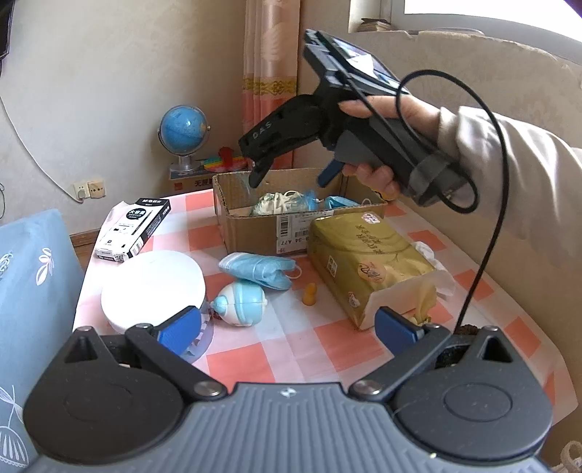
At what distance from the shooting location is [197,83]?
1.021 metres

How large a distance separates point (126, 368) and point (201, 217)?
0.394 metres

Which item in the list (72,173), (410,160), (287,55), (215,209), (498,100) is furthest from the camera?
(72,173)

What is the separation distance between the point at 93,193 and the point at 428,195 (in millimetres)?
1415

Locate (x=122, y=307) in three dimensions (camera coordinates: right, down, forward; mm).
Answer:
(-137, 52, 190)

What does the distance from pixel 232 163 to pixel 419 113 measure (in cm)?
104.2

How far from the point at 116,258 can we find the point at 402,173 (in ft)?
1.185

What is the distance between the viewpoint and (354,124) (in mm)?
204

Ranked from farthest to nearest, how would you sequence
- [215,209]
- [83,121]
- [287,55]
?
[83,121]
[287,55]
[215,209]

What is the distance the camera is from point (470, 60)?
28.4 cm

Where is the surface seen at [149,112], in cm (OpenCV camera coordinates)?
(-62.8, -59.8, 100.6)

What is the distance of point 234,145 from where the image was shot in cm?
126.4

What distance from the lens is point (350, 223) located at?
0.323 m

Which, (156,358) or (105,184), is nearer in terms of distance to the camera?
(156,358)

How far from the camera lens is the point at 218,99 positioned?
43.52 inches

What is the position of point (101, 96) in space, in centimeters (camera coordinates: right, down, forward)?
(-83.0, -65.7, 85.6)

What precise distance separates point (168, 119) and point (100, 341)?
1084 millimetres

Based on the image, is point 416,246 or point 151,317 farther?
point 416,246

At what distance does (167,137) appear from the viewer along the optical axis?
3.130ft

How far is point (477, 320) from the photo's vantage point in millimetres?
271

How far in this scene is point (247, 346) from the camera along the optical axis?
0.249 m

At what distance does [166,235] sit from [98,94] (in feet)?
3.373
